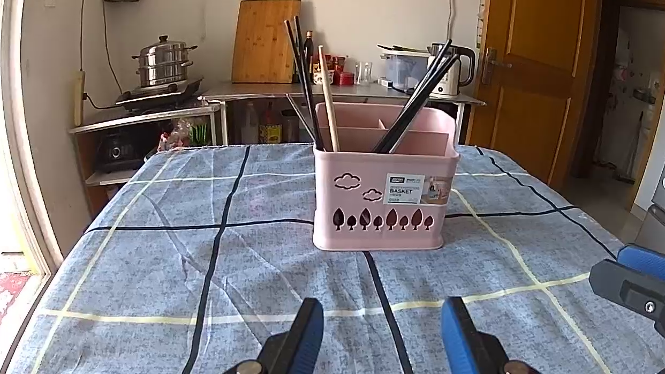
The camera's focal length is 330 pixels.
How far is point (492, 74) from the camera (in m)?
1.415
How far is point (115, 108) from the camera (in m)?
1.041
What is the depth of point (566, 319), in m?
0.275
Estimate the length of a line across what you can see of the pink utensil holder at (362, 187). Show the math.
Actual size ≈ 17.1 cm
Edge pixels: (385, 249), (386, 104)
Size in pixels = sqrt((386 - 385)^2 + (249 - 104)^2) = 145 px
